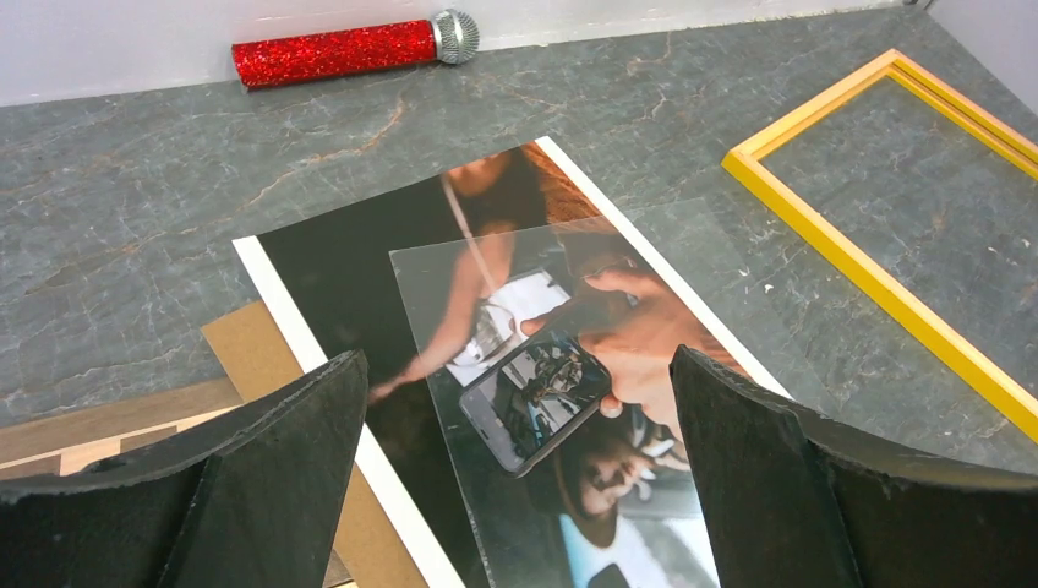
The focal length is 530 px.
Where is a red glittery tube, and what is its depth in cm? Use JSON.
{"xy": [293, 60], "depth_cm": 48.4}
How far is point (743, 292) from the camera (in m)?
0.466
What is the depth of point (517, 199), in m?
0.468
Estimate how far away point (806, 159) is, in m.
0.562
